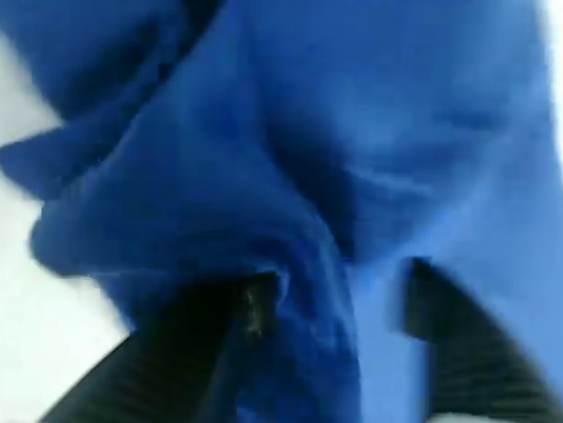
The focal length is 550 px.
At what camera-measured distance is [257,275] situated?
131 mm

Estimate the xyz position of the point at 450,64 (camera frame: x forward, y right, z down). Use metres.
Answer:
(0.132, 0.041, -0.036)

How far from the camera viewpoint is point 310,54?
13.1cm

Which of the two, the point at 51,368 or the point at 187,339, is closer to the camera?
the point at 187,339

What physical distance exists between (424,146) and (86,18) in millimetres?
87

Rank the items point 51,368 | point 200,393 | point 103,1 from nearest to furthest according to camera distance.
point 200,393 < point 103,1 < point 51,368

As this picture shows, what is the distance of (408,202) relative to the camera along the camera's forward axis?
0.142 metres

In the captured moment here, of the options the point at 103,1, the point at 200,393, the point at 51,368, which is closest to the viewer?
the point at 200,393

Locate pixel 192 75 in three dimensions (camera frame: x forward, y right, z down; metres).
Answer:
(0.130, -0.021, -0.032)

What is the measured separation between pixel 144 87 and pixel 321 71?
0.043 meters

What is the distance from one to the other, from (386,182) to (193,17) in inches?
2.44

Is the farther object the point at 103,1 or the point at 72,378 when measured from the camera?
the point at 72,378

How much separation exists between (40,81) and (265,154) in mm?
56

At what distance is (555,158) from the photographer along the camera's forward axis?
0.480 feet

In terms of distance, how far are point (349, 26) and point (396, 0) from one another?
0.012m

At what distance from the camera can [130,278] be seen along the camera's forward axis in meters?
0.142

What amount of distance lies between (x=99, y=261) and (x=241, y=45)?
63mm

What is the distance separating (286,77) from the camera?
0.133m

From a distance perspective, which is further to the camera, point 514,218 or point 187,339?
point 514,218

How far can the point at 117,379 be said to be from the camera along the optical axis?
3.69 inches

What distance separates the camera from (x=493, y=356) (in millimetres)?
97

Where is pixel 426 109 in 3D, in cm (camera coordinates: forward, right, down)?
(13.6, 3.6, -2.6)

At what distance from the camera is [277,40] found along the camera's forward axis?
13.1 cm
